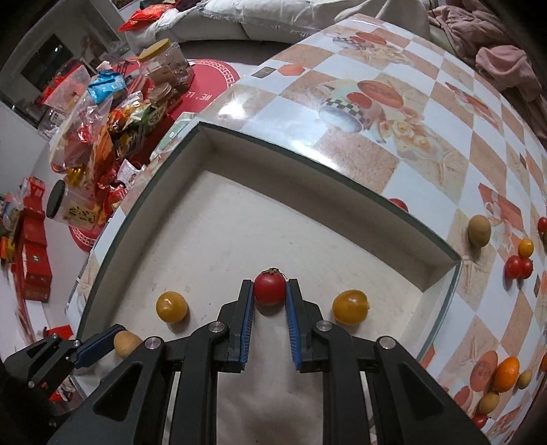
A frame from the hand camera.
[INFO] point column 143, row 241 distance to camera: 15.4 cm
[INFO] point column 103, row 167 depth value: 36.7 cm
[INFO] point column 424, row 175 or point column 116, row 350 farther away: Point column 424, row 175
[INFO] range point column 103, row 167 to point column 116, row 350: 44.8 cm
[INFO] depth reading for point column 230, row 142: 14.4 cm
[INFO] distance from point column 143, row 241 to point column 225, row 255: 7.6 cm
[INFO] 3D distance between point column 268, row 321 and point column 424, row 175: 16.5 cm
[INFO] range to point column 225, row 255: 14.3 cm
